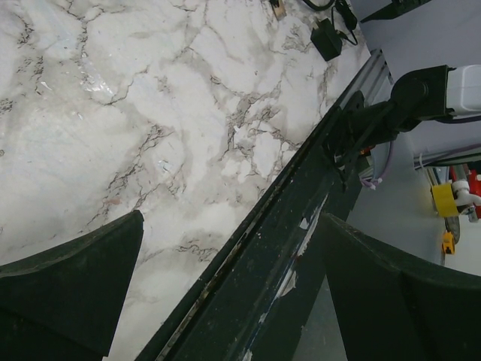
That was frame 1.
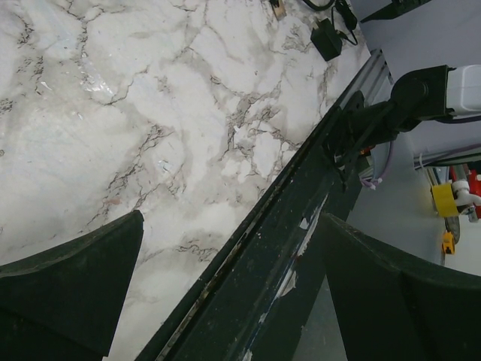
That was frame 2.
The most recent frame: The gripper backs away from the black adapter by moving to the left.
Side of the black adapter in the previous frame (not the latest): right.
